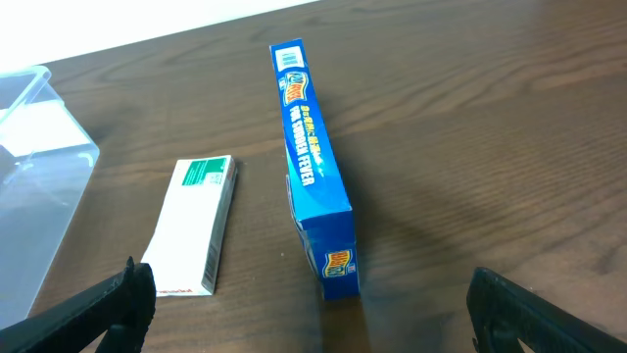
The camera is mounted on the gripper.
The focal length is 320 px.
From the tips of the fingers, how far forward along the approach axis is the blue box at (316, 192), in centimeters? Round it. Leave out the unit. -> 6
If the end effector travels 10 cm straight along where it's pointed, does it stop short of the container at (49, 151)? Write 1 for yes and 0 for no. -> 1
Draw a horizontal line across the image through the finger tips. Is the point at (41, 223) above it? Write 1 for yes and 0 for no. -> 1
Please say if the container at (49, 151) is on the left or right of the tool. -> left
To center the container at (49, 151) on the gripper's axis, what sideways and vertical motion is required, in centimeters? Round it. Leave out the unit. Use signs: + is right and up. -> -24, -3
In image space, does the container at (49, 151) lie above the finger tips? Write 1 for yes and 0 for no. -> 1
